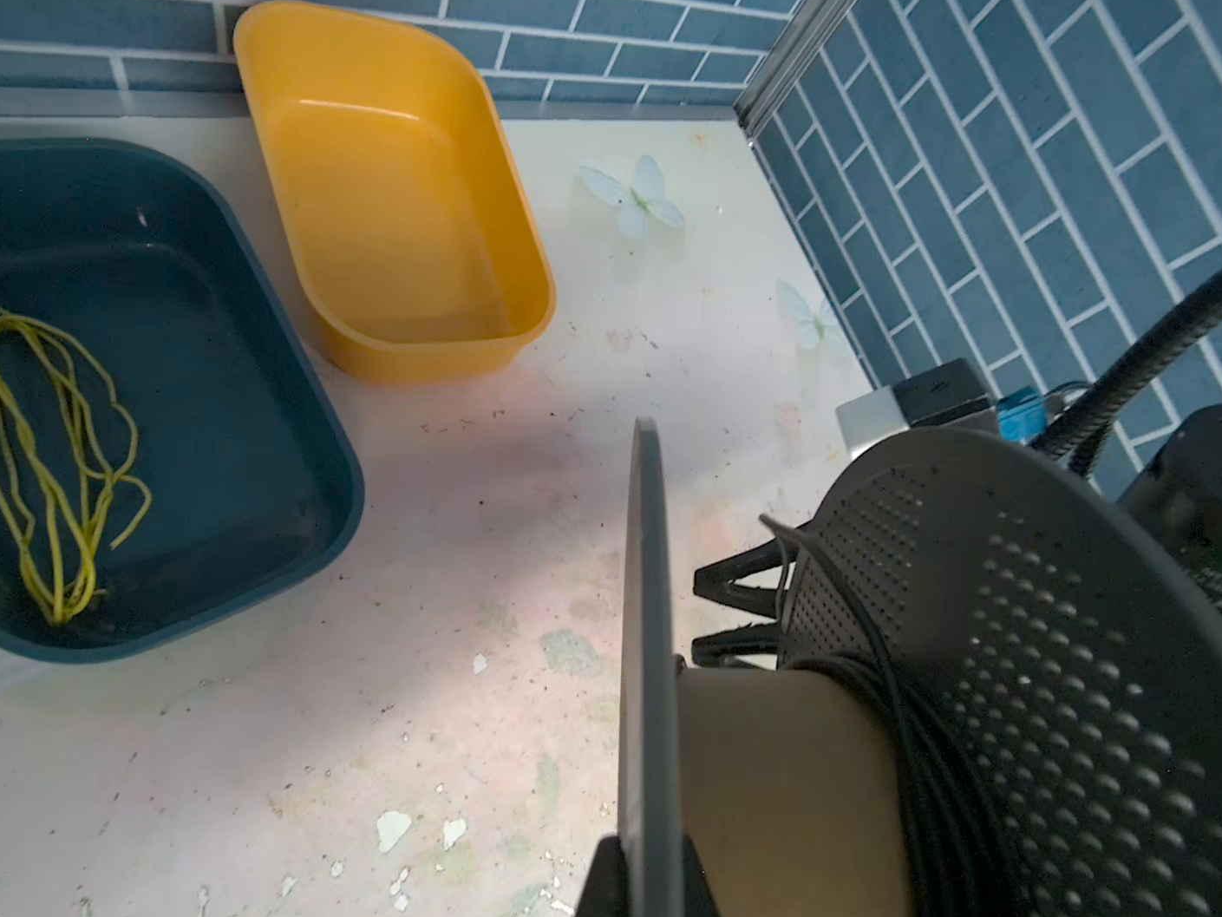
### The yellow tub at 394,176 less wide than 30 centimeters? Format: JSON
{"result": true}

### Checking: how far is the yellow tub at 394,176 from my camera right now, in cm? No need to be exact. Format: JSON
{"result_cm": 46}

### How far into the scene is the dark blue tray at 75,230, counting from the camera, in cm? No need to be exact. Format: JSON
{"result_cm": 33}

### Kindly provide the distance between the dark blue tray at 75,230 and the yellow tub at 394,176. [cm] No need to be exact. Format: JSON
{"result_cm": 20}

